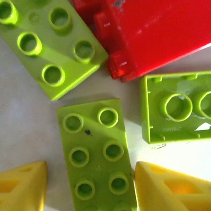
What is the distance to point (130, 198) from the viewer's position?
0.085 m

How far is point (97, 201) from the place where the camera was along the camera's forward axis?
8.4cm

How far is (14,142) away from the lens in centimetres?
8.9

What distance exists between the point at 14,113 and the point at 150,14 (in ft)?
0.257

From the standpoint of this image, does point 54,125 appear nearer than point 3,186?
No

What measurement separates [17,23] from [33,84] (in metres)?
0.031

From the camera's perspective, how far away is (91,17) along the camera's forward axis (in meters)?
0.077

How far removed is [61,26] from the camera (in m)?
0.067

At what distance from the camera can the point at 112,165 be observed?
0.084 metres

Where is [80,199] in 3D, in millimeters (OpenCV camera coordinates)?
(-12, 46, 84)

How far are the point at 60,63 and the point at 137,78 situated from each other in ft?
0.138

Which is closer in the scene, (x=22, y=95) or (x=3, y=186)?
(x=3, y=186)

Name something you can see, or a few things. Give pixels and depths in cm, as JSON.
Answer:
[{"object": "upturned green brick", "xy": [190, 107], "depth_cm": 8.3}, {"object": "lime green brick", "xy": [93, 149], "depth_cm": 8.2}]

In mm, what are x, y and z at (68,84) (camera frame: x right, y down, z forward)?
(-15, -9, 72)

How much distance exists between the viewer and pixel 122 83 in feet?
0.304

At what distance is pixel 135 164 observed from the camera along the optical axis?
95 millimetres

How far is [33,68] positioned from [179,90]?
67 mm

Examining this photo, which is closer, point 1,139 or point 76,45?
point 76,45
